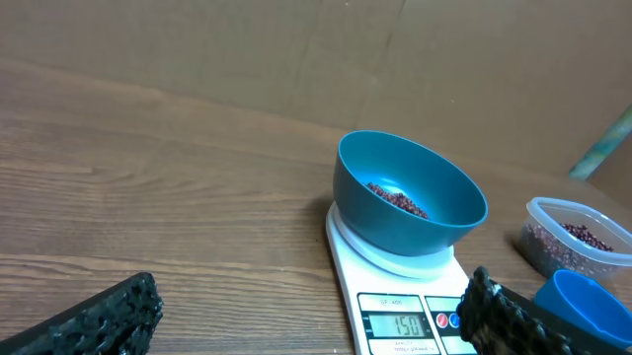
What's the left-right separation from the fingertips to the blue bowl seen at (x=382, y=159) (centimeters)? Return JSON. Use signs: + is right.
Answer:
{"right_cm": 8.4}
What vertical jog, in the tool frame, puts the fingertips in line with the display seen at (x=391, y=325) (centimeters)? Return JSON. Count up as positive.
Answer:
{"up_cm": -16.5}
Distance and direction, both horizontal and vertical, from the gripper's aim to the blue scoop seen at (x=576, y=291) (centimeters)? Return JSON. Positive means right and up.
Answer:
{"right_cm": 31.5, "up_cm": -22.2}
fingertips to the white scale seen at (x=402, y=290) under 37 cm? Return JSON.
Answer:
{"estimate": true}
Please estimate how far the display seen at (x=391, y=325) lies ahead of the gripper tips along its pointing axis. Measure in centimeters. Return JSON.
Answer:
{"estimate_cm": 12.2}
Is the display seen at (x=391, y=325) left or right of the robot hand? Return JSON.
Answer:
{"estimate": "right"}
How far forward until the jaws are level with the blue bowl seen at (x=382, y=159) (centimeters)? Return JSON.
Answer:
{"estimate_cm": 31.4}
